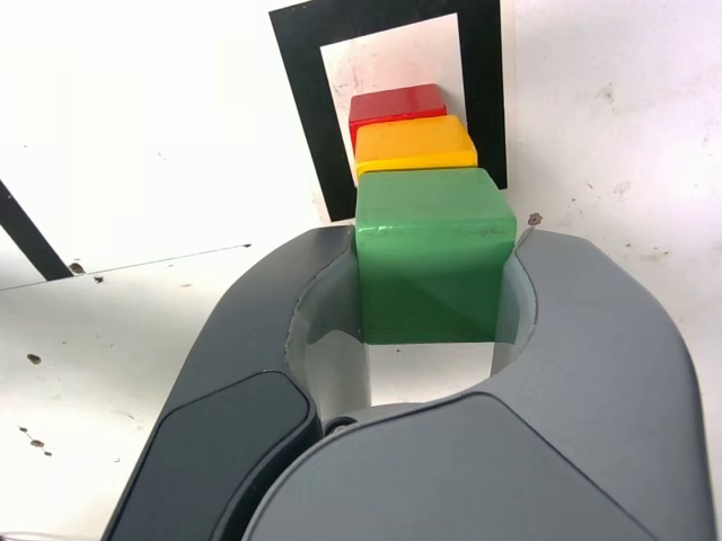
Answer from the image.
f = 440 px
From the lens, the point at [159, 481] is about 2.4 inches away.
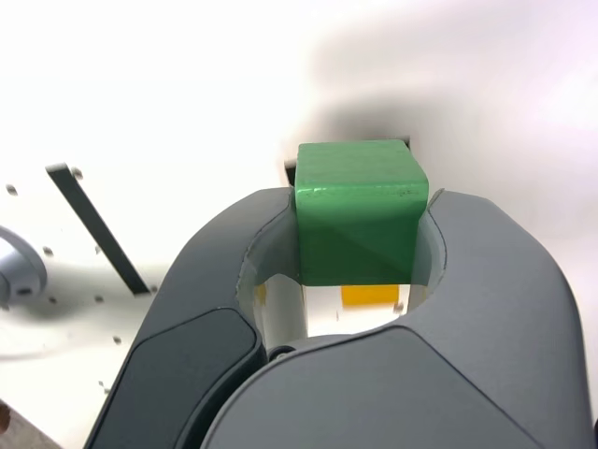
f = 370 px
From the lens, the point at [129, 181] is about 11.8 inches away.
